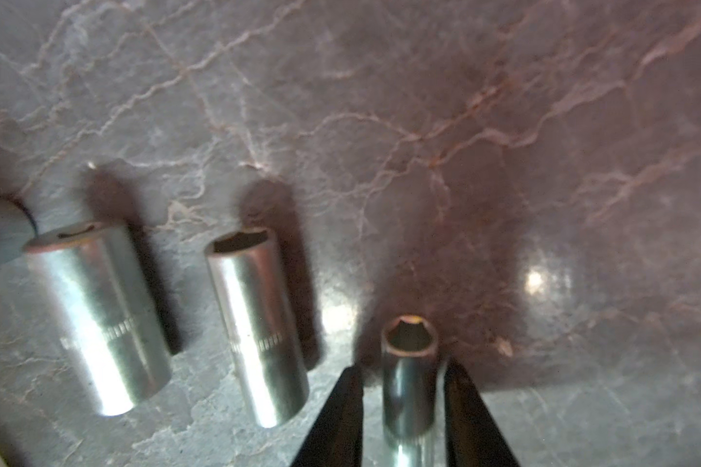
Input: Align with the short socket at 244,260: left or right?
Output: Left.
